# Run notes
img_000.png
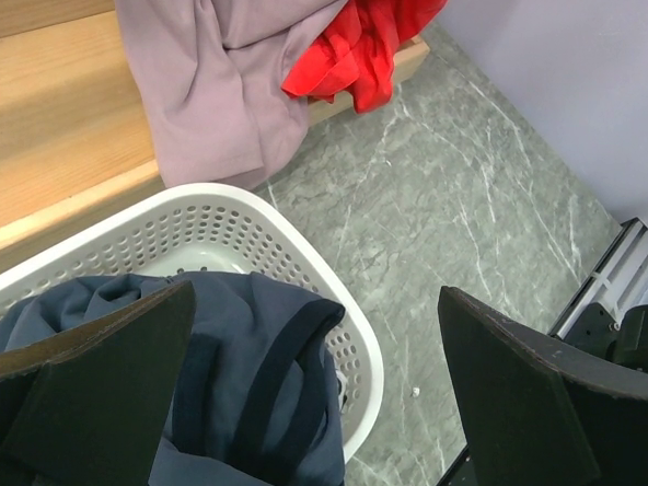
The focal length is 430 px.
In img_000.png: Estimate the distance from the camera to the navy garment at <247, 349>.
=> 261 millimetres.
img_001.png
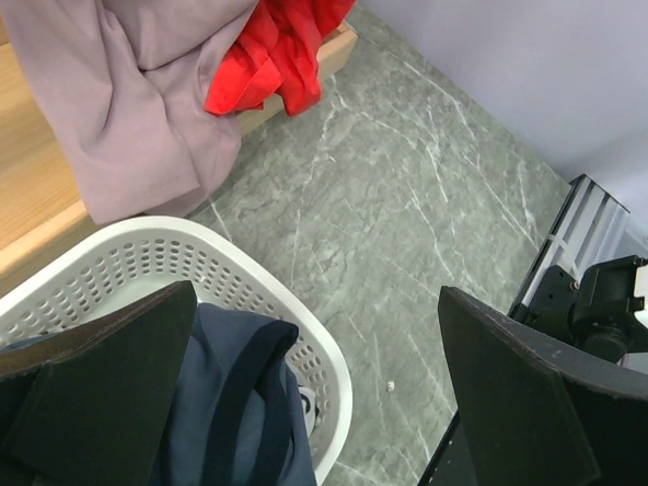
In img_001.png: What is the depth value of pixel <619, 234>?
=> 622 millimetres.
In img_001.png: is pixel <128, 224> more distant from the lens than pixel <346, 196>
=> Nope.
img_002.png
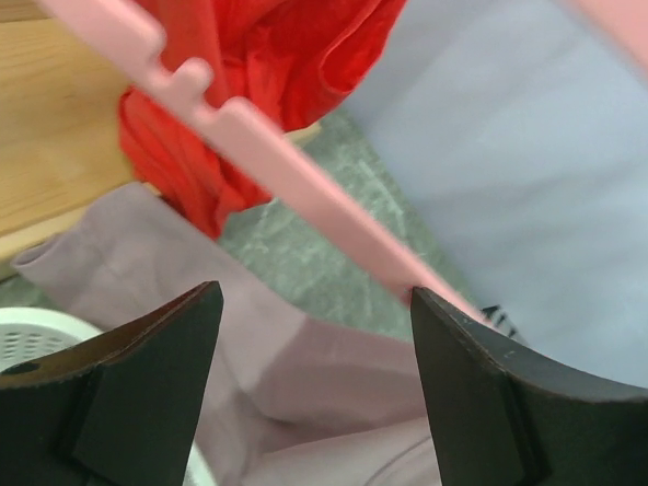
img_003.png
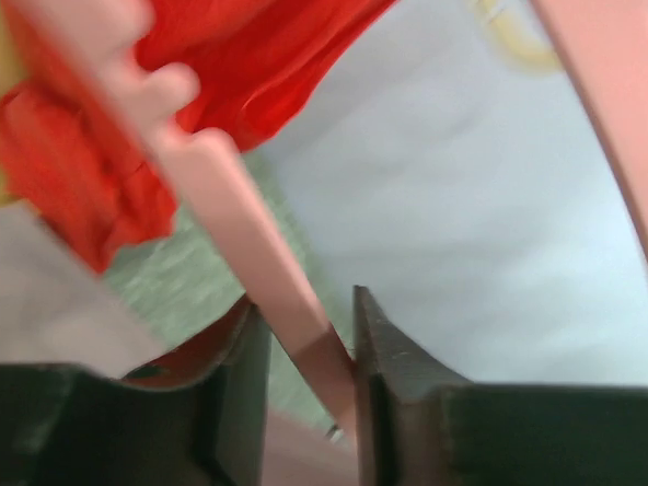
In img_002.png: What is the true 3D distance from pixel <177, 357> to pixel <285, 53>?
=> 334 millimetres.
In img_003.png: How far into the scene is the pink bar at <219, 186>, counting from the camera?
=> 108 millimetres.
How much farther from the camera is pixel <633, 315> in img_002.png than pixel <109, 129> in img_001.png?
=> 198 millimetres.
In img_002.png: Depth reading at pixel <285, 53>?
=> 380 millimetres.
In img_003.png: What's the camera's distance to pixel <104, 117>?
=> 302 millimetres.
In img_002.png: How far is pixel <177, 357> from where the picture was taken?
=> 110 millimetres.
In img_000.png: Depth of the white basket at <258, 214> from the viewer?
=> 350 millimetres.
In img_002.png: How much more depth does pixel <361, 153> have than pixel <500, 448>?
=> 562 millimetres.
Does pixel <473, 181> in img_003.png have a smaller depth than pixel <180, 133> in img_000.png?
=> Nope.
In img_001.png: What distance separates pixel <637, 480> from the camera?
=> 56 millimetres.
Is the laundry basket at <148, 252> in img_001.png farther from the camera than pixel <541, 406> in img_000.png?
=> Yep.
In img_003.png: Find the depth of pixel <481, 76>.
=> 497 millimetres.
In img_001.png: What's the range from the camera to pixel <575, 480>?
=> 67 millimetres.
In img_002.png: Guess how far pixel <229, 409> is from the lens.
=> 402 millimetres.
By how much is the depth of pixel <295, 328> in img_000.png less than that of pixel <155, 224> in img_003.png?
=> 71 millimetres.
